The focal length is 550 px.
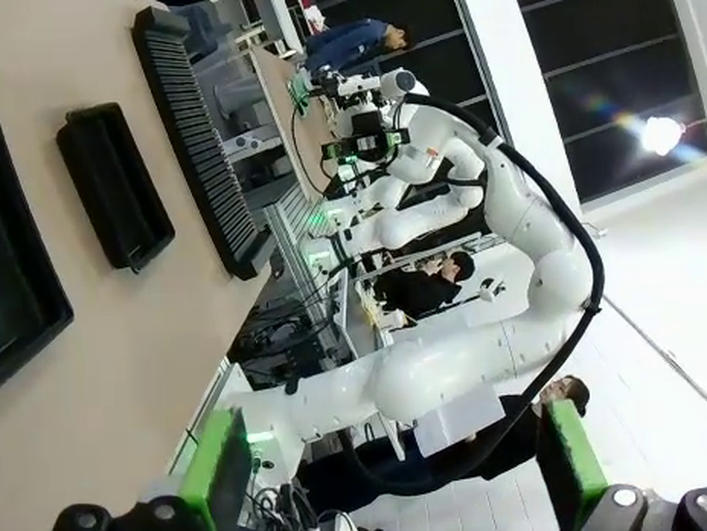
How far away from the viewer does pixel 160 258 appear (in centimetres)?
68.9

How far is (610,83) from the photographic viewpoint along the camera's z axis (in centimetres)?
459.3

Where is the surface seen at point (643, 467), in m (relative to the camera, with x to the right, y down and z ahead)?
(1.504, 1.084, 2.482)

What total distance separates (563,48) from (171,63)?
15.042ft

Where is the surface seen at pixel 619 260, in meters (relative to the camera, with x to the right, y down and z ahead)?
(2.208, -0.031, 4.216)

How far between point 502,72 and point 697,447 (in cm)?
357.2

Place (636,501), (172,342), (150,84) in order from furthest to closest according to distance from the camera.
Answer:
1. (150,84)
2. (172,342)
3. (636,501)

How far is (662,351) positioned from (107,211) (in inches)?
134.10

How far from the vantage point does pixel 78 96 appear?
589 millimetres

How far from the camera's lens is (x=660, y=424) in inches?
104.53

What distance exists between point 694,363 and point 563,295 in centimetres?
279.1

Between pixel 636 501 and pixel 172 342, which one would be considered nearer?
pixel 636 501

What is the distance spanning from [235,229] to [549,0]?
4.598 metres

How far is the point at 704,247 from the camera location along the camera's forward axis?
3.698 metres

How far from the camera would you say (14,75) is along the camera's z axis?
1.532 feet

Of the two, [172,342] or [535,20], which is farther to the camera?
[535,20]

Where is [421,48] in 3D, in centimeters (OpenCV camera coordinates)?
(60.6, -199.9, 477.2)

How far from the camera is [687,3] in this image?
3985mm

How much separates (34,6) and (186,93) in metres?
0.413

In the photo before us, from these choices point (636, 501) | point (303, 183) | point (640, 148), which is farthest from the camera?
point (640, 148)

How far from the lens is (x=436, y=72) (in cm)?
483.7

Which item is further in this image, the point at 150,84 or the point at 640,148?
the point at 640,148

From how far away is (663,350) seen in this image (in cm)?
307.6
